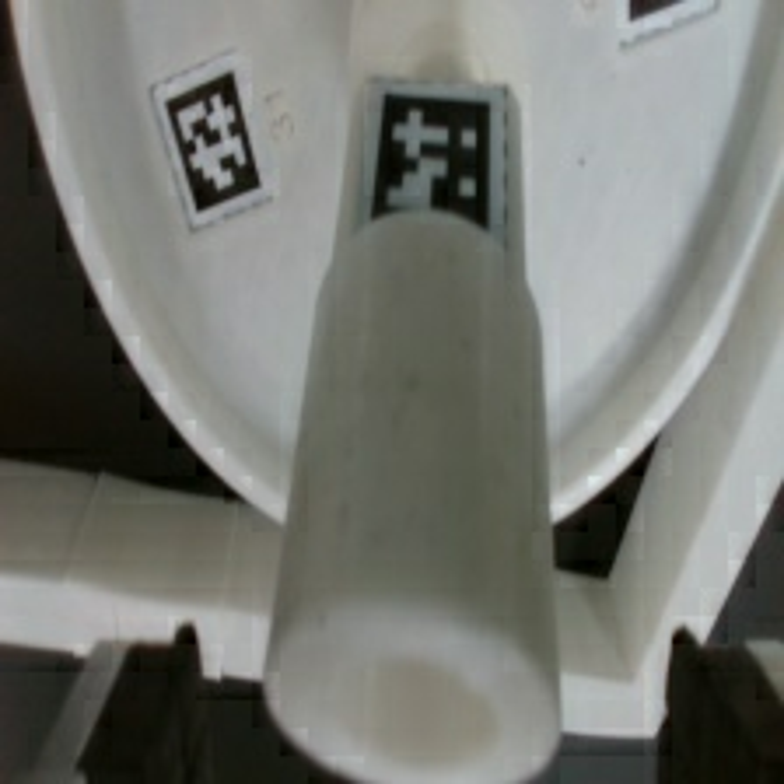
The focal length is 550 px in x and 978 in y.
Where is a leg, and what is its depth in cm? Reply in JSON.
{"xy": [421, 456], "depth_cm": 7.0}
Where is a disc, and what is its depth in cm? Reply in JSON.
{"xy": [211, 246], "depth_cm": 16.1}
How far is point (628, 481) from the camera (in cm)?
20.5
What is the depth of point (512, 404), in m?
0.077
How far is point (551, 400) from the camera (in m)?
0.188
